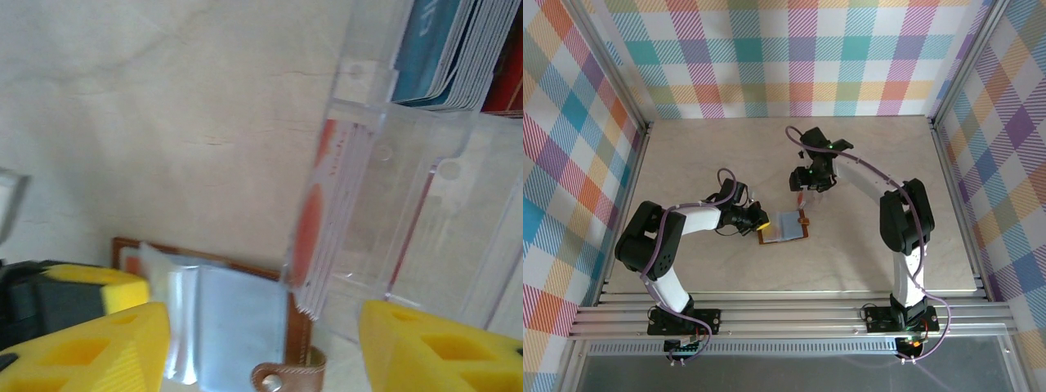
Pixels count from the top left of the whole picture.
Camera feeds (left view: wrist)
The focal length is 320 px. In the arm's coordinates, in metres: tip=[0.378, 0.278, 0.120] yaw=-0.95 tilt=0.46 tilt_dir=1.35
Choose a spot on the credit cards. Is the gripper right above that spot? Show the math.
Credit cards: at (433, 49)
Where the gripper would land: (303, 257)
Error right in the image ≈ 0.046 m
Error up in the image ≈ 0.080 m
Image right, in the arm's axes = (cos(yaw), sin(yaw)) = (cos(-0.95), sin(-0.95)) = (0.582, -0.813)
Image up, in the arm's axes = (-sin(yaw), cos(yaw)) = (0.813, 0.582)
Move = error right × image right + error up × image up = 0.046 × (0.582, -0.813) + 0.080 × (0.813, 0.582) = (0.092, 0.009) m
New position = tip + move = (0.378, 0.278) + (0.092, 0.009) = (0.470, 0.287) m
Distance to move = √(0.092² + 0.009²) = 0.092 m
Lined up (within 0.02 m)? 0.092 ≥ 0.02, so no
